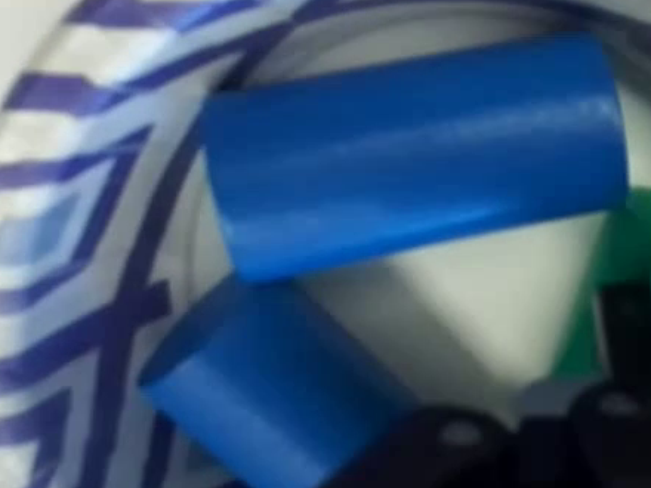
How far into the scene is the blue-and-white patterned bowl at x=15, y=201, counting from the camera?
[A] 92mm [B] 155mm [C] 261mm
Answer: B
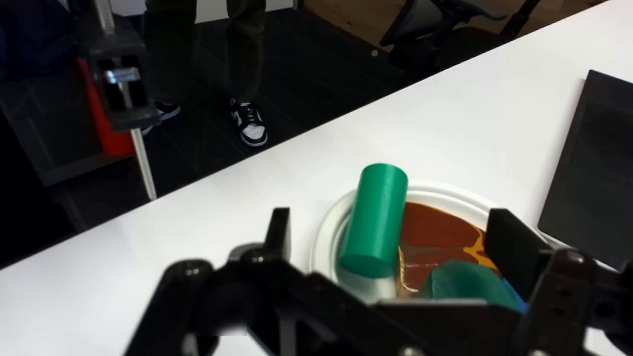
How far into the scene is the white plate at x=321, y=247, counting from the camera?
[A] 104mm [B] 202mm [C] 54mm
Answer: B
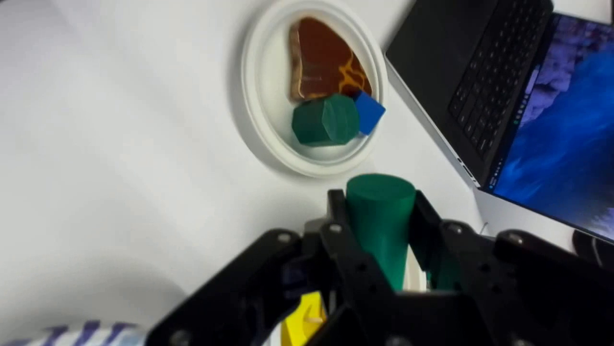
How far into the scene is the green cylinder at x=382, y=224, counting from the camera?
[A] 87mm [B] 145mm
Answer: B
